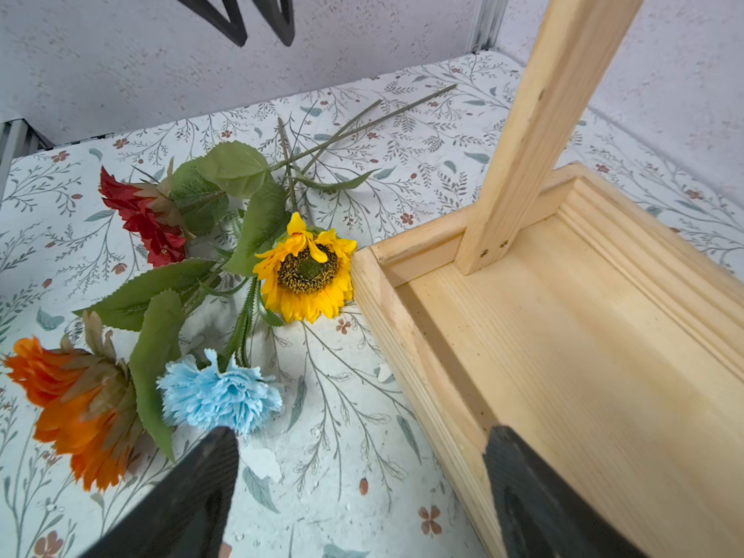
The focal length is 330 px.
If the robot picked up the sunflower seen at (x=302, y=270) and carried it over to the light-blue carnation seen at (x=208, y=399), would it move up or down in the image?
Down.

Along the camera's axes, how far is it from the red bloom seen at (x=163, y=237) to the sunflower seen at (x=302, y=270) in each of left/right, up/down and forward/back?
106 mm to the right; 23 mm down; 5 mm forward.

In terms of the image's left and right, which way does the light-blue carnation seen at (x=208, y=399) go to reach the orange bloom seen at (x=75, y=383)?
Left.

The direction from the orange bloom seen at (x=75, y=383) to the sunflower seen at (x=302, y=270) in the image: down or up?
Up.

Would the gripper fingertips undershoot the light-blue carnation seen at (x=208, y=399) given a forward move of 100 mm? (Y/N)
N.

The orange bloom seen at (x=75, y=383) doesn't move, so does the red bloom seen at (x=163, y=237) have to travel farther from the camera or closer to the camera to get to it?
Closer.

